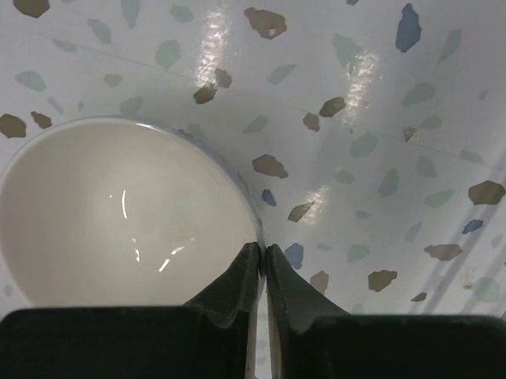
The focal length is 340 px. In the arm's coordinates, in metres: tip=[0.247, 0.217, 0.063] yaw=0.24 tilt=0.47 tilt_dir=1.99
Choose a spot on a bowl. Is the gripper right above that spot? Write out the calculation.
Bowl: pixel (113, 215)
Where the gripper would land: (261, 251)
Error right in the image ≈ -0.083 m
Error up in the image ≈ 0.002 m
Image right, in the arm's axes = (cos(yaw), sin(yaw)) = (cos(0.24), sin(0.24)) = (0.971, 0.238)
Image up, in the arm's axes = (-sin(yaw), cos(yaw)) = (-0.238, 0.971)
Move = error right * image right + error up * image up = -0.083 * (0.971, 0.238) + 0.002 * (-0.238, 0.971) = (-0.081, -0.018) m
Target = tip + move = (0.247, 0.217) + (-0.081, -0.018) = (0.166, 0.199) m
Distance to move = sqrt((-0.081)^2 + (-0.018)^2) = 0.083 m
Lined up (within 0.02 m)? 0.083 >= 0.02, so no
